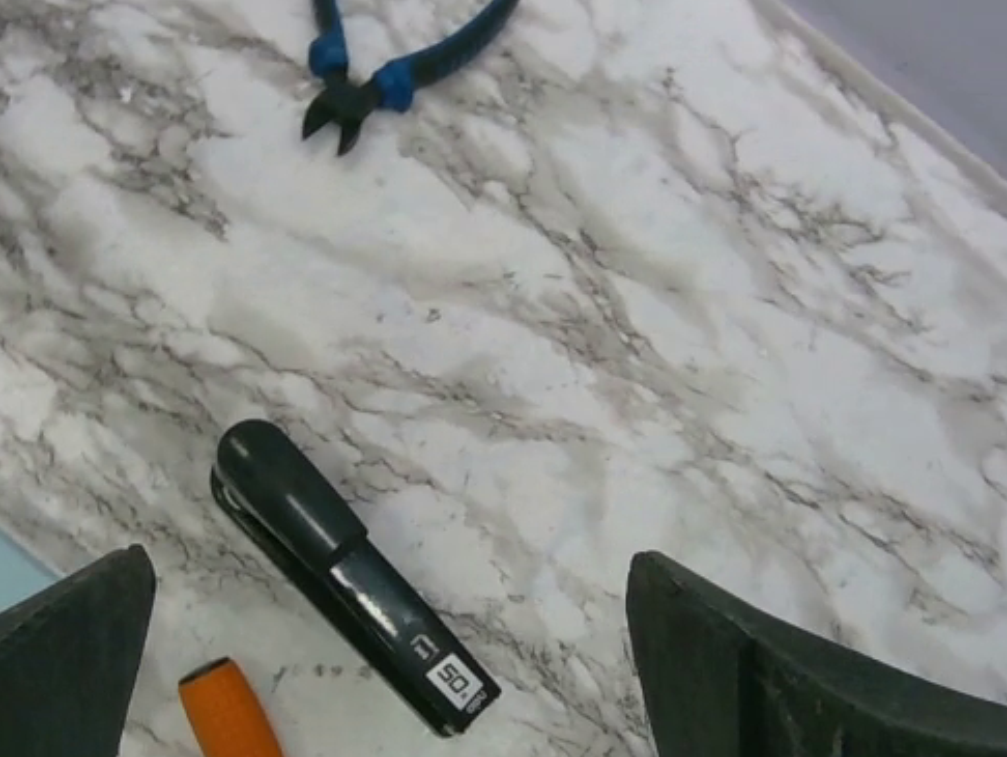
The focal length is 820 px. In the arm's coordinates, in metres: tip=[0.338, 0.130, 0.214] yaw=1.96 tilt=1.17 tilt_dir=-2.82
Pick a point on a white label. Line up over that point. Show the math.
White label: pixel (454, 679)
Where the gripper would land: (332, 652)
Offset right in the image ≈ 0.044 m
Offset up in the image ≈ -0.013 m
Image right, in the arm's axes = (cos(yaw), sin(yaw)) = (cos(1.96), sin(1.96)) = (-0.379, 0.925)
Image up, in the arm's axes = (-sin(yaw), cos(yaw)) = (-0.925, -0.379)
Move = offset right × image right + offset up × image up = 0.044 × (-0.379, 0.925) + (-0.013) × (-0.925, -0.379) = (-0.005, 0.046) m
Goal = tip + move = (0.338, 0.130) + (-0.005, 0.046) = (0.333, 0.176) m
Distance to move = √((-0.005)² + 0.046²) = 0.046 m
Lined up before moving (within 0.02 m)? 0.046 ≥ 0.02, so no
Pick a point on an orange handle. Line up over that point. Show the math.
Orange handle: pixel (224, 710)
Where the gripper would land: (332, 652)
Offset right in the image ≈ -0.041 m
Offset up in the image ≈ -0.023 m
Image right, in the arm's axes = (cos(yaw), sin(yaw)) = (cos(1.96), sin(1.96)) = (-0.379, 0.925)
Image up, in the arm's axes = (-sin(yaw), cos(yaw)) = (-0.925, -0.379)
Move = offset right × image right + offset up × image up = -0.041 × (-0.379, 0.925) + (-0.023) × (-0.925, -0.379) = (0.037, -0.029) m
Goal = tip + move = (0.338, 0.130) + (0.037, -0.029) = (0.375, 0.101) m
Distance to move = √(0.037² + (-0.029)²) = 0.047 m
Lined up before moving (within 0.02 m)? 0.047 ≥ 0.02, so no
